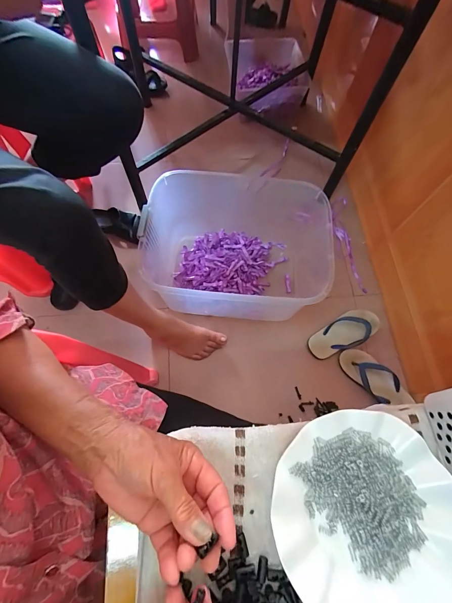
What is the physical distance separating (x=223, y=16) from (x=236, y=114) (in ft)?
2.790

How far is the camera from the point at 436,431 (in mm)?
317

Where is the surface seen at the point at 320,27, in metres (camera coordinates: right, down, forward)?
(0.329, -0.958, 0.996)

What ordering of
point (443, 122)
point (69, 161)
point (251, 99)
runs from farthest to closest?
point (251, 99) > point (443, 122) > point (69, 161)

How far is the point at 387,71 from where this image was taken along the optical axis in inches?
26.31

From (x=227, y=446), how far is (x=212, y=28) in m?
1.804

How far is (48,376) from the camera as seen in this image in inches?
11.22

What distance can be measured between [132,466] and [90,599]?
0.718ft

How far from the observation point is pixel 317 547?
27.8cm

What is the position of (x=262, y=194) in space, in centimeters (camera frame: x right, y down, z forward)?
(11.1, -32.6, 86.5)

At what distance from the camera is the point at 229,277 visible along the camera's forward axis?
2.894 feet

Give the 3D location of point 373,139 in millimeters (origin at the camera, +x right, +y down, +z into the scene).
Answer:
(447, -490, 863)

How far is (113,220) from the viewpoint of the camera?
0.920 m

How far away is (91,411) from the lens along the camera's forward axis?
274 millimetres

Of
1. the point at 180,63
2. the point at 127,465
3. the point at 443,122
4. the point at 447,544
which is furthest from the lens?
the point at 180,63

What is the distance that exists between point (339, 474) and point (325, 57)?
1.391 m

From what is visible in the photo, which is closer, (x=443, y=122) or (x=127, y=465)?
(x=127, y=465)

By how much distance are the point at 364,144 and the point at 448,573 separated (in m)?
0.992

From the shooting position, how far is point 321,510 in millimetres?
290

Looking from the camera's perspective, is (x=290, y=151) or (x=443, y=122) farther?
(x=290, y=151)

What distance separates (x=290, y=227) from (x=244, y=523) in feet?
2.802

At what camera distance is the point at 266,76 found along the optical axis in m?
1.142

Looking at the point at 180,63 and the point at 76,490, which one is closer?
the point at 76,490
